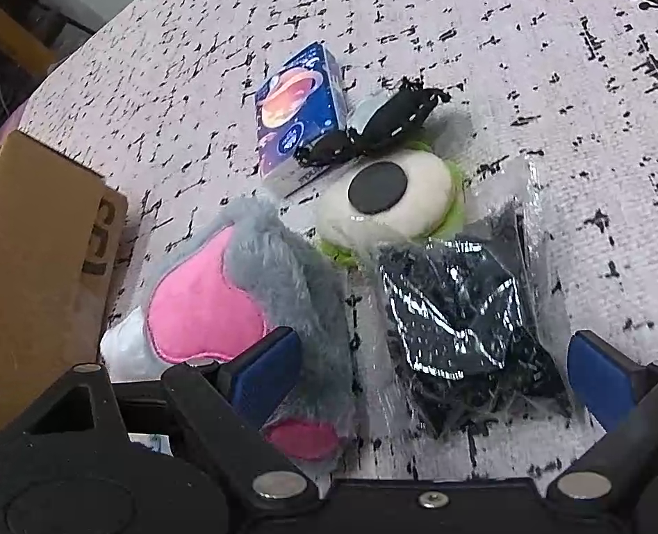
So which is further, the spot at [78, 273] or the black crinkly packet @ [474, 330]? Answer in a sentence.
My answer is the spot at [78, 273].
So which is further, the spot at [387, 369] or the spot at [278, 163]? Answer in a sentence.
My answer is the spot at [278, 163].
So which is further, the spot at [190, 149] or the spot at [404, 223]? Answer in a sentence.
My answer is the spot at [190, 149].
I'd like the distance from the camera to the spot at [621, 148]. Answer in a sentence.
I'd estimate 16.9 cm.
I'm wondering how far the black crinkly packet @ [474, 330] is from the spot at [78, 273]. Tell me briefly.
About 24.6 cm.
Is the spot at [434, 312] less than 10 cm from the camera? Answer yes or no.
no
